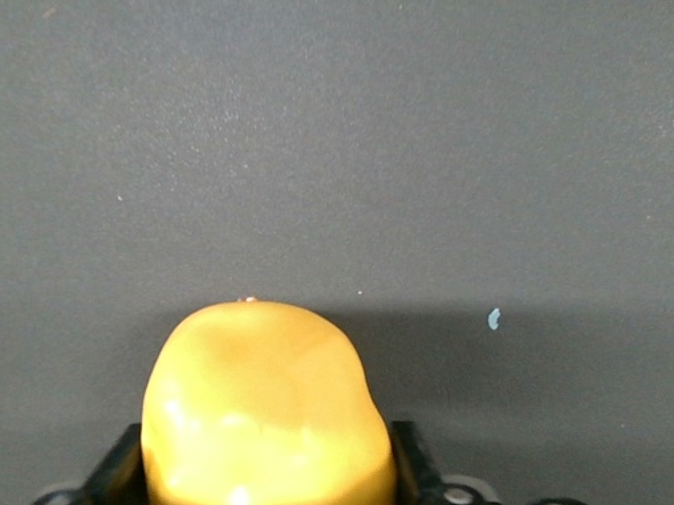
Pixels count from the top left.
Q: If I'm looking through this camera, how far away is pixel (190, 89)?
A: 0.163 m.
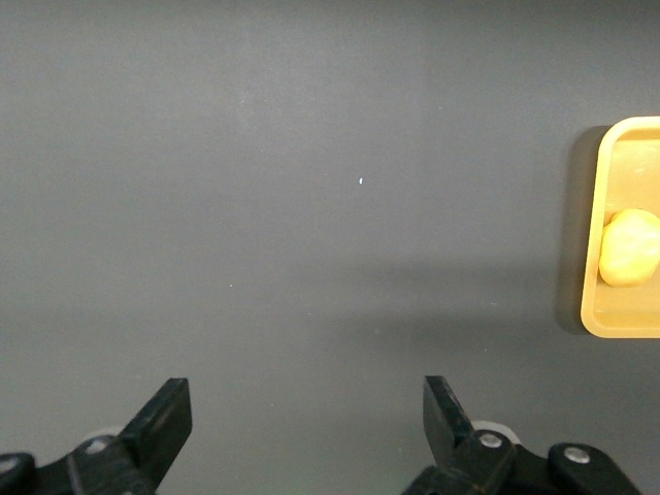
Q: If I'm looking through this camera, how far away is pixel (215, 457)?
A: 0.592 m.
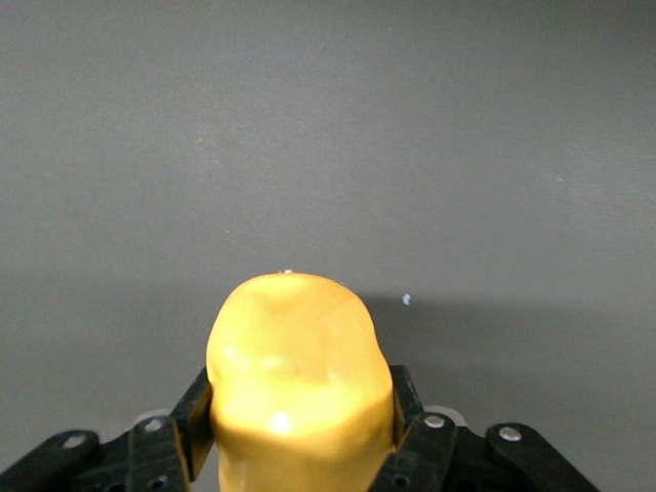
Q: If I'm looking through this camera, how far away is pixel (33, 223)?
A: 0.266 m.
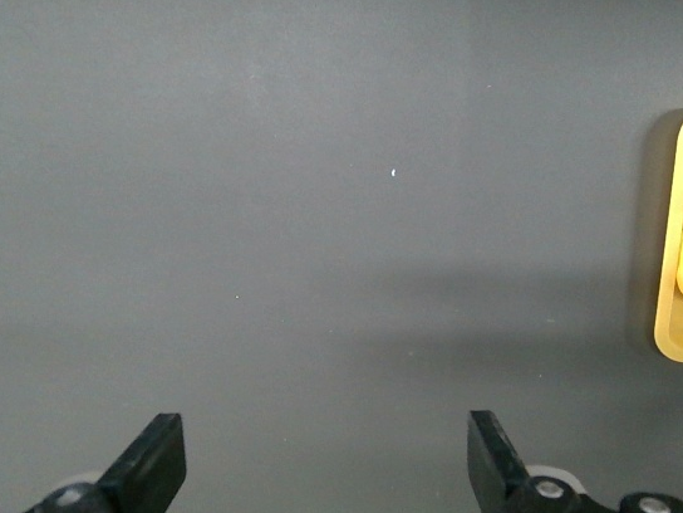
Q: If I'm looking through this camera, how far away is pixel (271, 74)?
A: 0.495 m.
